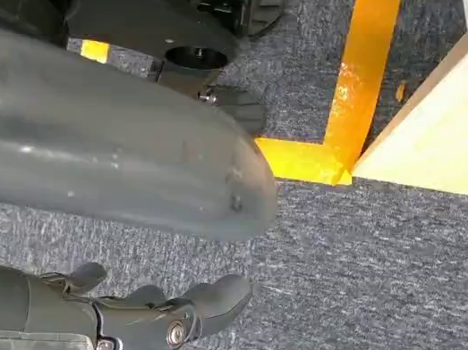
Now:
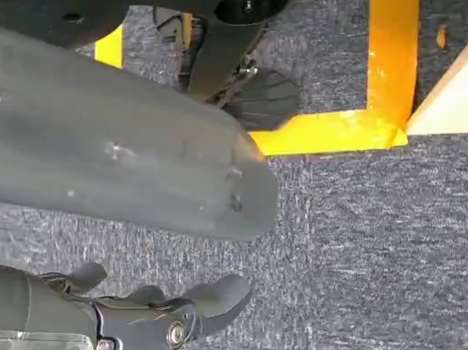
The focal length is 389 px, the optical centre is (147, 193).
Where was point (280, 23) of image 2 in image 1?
[261, 46]
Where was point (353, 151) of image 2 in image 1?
[303, 181]
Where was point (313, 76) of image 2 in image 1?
[282, 103]
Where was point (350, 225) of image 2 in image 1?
[286, 248]
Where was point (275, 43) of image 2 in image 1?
[253, 63]
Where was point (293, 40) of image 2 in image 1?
[271, 65]
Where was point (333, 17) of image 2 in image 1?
[310, 50]
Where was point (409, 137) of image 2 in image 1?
[353, 178]
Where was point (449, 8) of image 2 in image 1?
[413, 66]
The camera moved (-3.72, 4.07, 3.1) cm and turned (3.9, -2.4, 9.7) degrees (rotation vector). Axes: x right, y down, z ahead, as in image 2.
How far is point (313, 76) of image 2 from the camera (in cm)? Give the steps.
Same point in image 1: (282, 103)
Lens distortion: small
With the camera's turn undone = (282, 103) rotated by (-3.9, 2.4, -9.7) degrees = (283, 107)
Shift in y = 107 − 76 = 31 px
Pixels from centre = 107 − 193 = -86 px
Depth = (focal length × move down − pixels from centre × move ahead) ÷ shift = (389 × 4.07 − (-86) × 3.1) ÷ 31 = (1583.23 − (-266.6)) ÷ 31 = 1849.83 ÷ 31 = 59.7 cm
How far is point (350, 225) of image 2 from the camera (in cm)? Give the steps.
Same point in image 1: (286, 248)
Lens distortion: small
With the camera's turn undone = (286, 248) rotated by (-3.9, 2.4, -9.7) degrees = (316, 250)
Shift in x = 316 − 350 = -34 px
Pixels from centre = 316 − 147 = 169 px
Depth = (focal length × move right − pixels from centre × move ahead) ÷ shift = (389 × (-3.72) − 169 × 3.1) ÷ (-34) = (-1447.08 − 523.9) ÷ (-34) = -1970.98 ÷ (-34) = 58.0 cm
